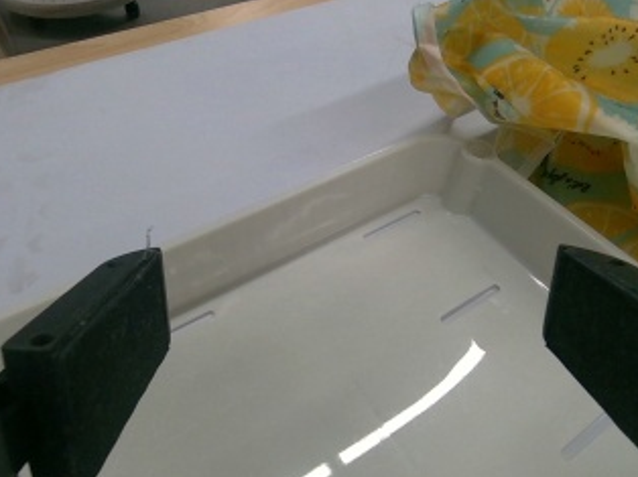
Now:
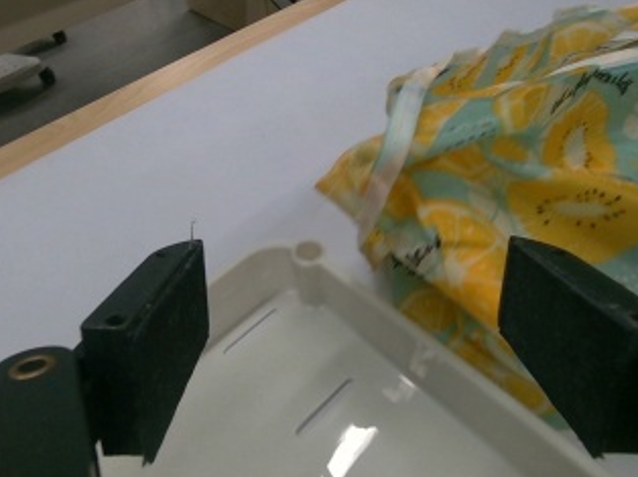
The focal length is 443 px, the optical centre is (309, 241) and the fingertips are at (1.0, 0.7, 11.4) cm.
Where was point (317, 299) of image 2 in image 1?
[467, 208]
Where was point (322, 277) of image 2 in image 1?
[488, 178]
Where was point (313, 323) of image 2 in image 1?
[456, 231]
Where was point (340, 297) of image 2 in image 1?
[499, 204]
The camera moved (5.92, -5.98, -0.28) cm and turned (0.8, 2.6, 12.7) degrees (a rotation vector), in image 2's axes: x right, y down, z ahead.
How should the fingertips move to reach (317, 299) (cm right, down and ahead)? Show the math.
Same point in image 1: (467, 208)
Lens distortion: small
Corrected for the turn = (467, 208) rotated by (-0.8, -2.6, -12.7) degrees = (434, 183)
Shift in x = 434 - 317 = 117 px
Pixels from centre = 434 - 309 = 125 px
Depth = (focal length · move right - pixels from centre · move ahead) / shift = (443 · 5.92 - 125 · (-0.28)) / 117 = (2622.56 - (-35)) / 117 = 2657.56 / 117 = 22.7 cm
Right of the camera = (x - centre x) · depth / focal length = (317 - 309) · 22.7 / 443 = 0.4 cm
Down from the camera = (y - centre y) · depth / focal length = (299 - 241) · 22.7 / 443 = 3.0 cm
Offset = (right, down, depth) - fingertips = (0.4, 3.0, 22.7) - (1.0, 0.7, 11.4) = (-0.6, 2.3, 11.3) cm
Between the fingers? no
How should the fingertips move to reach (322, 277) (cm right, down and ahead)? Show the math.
Same point in image 1: (488, 178)
Lens distortion: small
Corrected for the turn = (488, 178) rotated by (-0.8, -2.6, -12.7) degrees = (448, 150)
Shift in y = 150 - 277 = -127 px
Pixels from centre = 150 - 241 = -91 px
Depth = (focal length · move down - pixels from centre · move ahead) / shift = (443 · (-5.98) - (-91) · (-0.28)) / (-127) = (-2649.14 - 25.48) / (-127) = -2674.62 / (-127) = 21.1 cm
Right of the camera = (x - centre x) · depth / focal length = (322 - 309) · 21.1 / 443 = 0.6 cm
Down from the camera = (y - centre y) · depth / focal length = (277 - 241) · 21.1 / 443 = 1.7 cm
Offset = (right, down, depth) - fingertips = (0.6, 1.7, 21.1) - (1.0, 0.7, 11.4) = (-0.4, 1.0, 9.7) cm
Between the fingers? no
